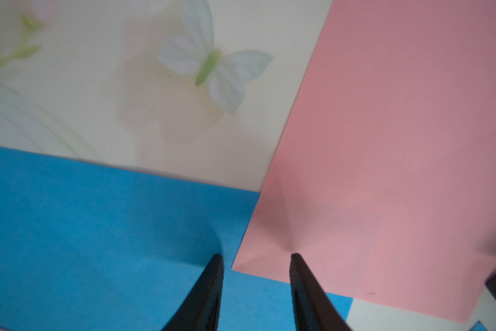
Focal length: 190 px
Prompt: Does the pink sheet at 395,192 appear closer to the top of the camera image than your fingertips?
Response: yes

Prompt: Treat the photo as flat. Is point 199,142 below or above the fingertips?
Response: above

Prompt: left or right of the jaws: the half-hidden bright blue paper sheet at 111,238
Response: left

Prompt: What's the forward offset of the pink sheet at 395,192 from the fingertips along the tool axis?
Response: approx. 1.1 in

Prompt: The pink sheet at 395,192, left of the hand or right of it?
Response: right

